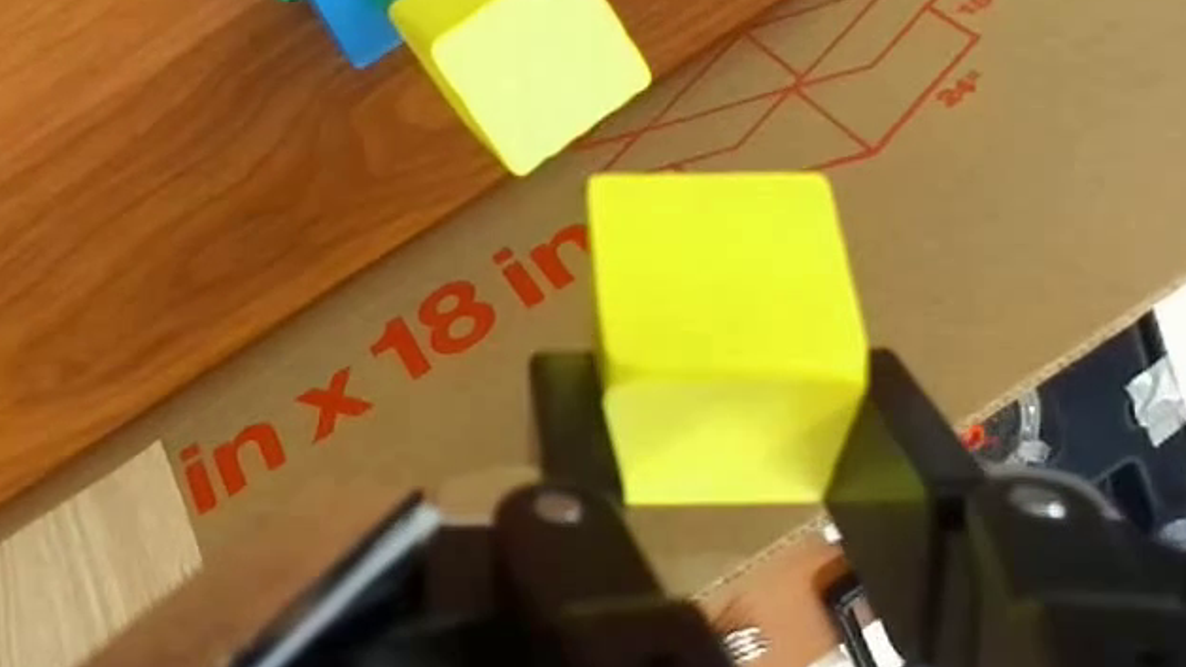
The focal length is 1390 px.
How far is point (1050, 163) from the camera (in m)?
0.397
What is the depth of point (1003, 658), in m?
0.113
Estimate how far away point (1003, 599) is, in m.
0.113
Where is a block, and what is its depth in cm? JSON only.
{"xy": [722, 273], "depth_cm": 17.2}
